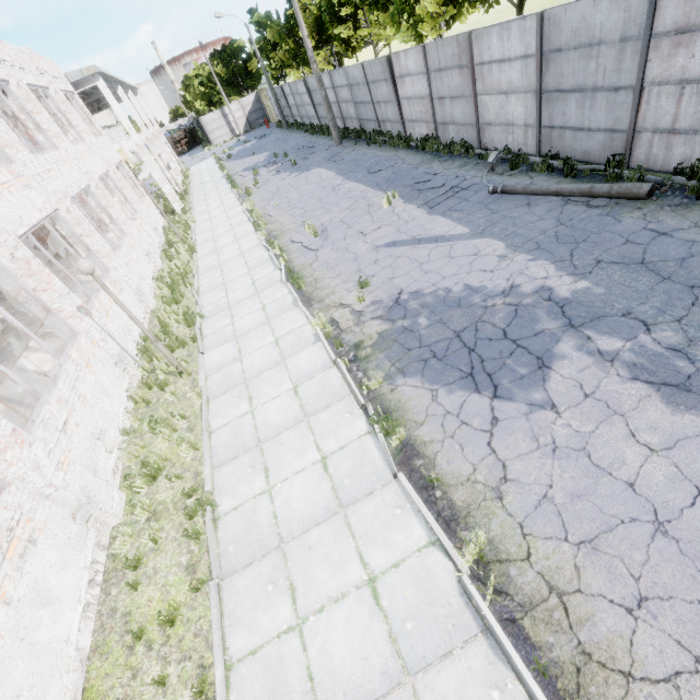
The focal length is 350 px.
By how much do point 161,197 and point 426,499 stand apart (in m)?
36.7

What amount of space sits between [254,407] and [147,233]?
15468 mm

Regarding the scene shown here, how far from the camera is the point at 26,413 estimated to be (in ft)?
26.2

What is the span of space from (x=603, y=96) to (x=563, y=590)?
11423 mm

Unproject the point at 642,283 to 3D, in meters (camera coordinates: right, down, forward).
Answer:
(5.35, -1.21, 6.39)

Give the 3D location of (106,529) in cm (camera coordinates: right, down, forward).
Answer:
(-433, 320, 623)

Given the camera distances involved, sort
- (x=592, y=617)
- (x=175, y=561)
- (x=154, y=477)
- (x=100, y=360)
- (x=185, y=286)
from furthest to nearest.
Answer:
(x=185, y=286) > (x=100, y=360) > (x=154, y=477) > (x=175, y=561) > (x=592, y=617)

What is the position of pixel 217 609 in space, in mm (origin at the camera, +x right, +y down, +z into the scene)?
(-1763, 3447, 4645)

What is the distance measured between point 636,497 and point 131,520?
7.76 m

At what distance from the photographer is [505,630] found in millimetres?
3658

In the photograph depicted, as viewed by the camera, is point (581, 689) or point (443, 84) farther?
point (443, 84)

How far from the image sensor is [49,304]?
8.09 m

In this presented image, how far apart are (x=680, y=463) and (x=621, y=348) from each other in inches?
78.2

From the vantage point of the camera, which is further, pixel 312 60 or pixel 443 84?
pixel 312 60

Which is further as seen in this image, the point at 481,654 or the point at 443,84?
the point at 443,84

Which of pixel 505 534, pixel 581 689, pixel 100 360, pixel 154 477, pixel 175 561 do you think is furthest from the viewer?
pixel 100 360

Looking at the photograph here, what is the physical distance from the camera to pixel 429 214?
37.2 ft

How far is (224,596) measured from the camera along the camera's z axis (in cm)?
484

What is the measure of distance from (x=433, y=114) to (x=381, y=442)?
1594 cm

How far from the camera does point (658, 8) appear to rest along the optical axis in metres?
7.30

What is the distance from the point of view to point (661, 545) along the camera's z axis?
12.3ft

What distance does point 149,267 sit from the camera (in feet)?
51.6

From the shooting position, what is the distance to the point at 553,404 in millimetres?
5281
